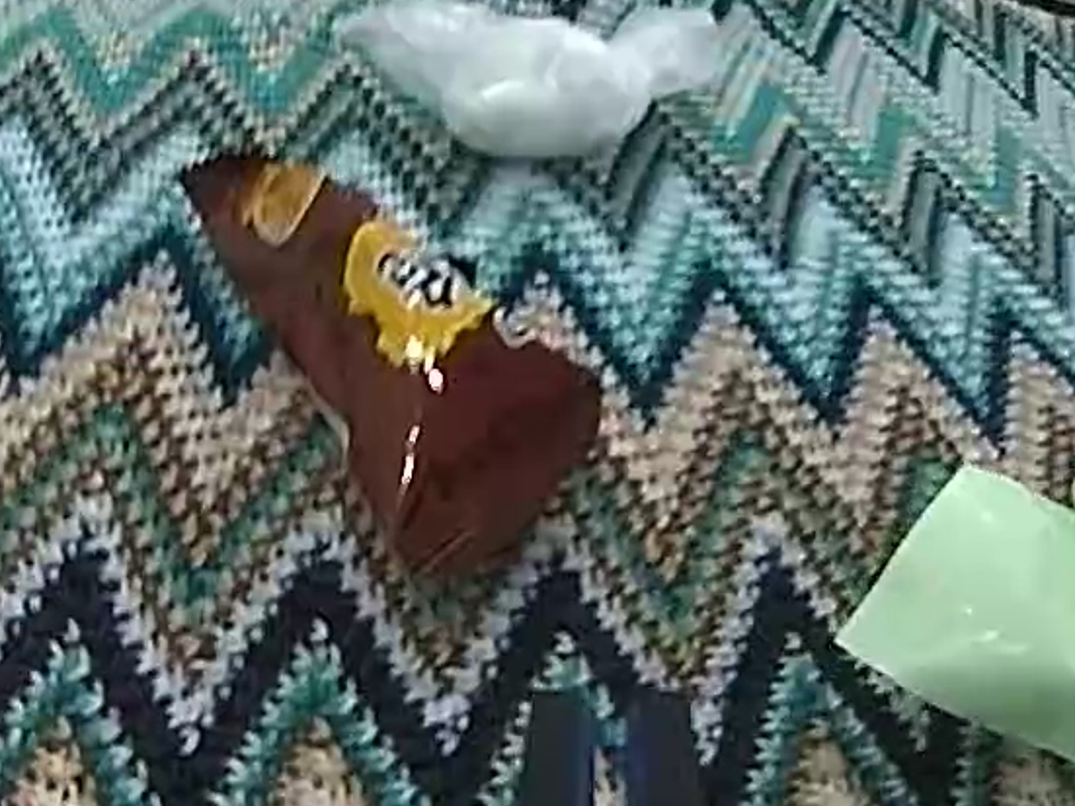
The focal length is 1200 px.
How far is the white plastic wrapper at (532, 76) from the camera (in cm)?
28.9
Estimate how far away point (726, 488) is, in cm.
23.0
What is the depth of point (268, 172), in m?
0.228
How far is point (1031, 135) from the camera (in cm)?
38.0
